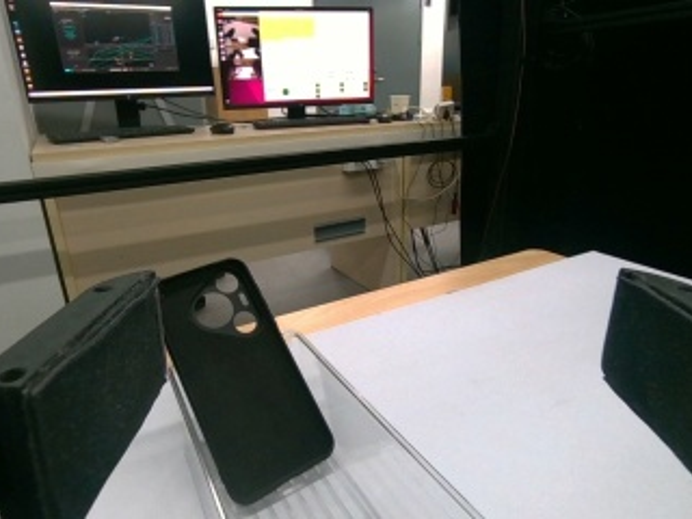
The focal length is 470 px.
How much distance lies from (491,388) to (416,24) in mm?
3286

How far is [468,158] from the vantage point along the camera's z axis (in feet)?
5.201

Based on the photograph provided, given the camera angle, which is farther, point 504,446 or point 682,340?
point 504,446

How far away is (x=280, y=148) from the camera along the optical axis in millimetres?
1462

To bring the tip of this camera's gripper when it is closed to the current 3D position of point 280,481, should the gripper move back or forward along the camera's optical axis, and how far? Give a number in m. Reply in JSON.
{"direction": "forward", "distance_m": 0.191}

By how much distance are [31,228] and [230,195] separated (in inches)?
21.61

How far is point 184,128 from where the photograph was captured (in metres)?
1.572

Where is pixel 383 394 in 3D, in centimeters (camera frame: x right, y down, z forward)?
(3.2, 11.7, 40.6)

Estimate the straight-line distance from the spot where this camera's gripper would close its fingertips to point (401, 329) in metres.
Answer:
0.410

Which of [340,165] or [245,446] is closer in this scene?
[245,446]

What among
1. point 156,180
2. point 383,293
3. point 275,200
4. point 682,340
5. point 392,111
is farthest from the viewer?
point 392,111

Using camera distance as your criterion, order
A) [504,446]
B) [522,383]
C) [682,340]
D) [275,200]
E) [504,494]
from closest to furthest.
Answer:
1. [682,340]
2. [504,494]
3. [504,446]
4. [522,383]
5. [275,200]

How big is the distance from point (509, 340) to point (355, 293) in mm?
1611

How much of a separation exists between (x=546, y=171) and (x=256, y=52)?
111.4 centimetres

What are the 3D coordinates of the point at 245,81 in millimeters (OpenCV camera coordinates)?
(-380, -672, 1752)

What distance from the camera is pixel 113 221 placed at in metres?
1.326

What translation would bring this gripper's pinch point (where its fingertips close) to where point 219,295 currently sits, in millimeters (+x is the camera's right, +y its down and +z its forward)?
(-103, 20, 242)

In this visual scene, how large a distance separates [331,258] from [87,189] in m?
1.493

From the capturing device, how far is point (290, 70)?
1.782m

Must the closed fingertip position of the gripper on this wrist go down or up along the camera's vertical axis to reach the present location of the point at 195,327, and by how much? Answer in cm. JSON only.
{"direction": "down", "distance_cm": 4.2}

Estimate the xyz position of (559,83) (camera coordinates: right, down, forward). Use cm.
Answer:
(66.3, -55.0, 147.5)

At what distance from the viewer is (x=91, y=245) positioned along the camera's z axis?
51.90 inches

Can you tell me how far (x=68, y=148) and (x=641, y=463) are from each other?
138.0 centimetres

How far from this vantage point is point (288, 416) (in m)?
0.326

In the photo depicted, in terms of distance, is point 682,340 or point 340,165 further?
point 340,165

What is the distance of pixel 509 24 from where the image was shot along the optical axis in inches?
55.19

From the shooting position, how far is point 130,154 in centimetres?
125.7
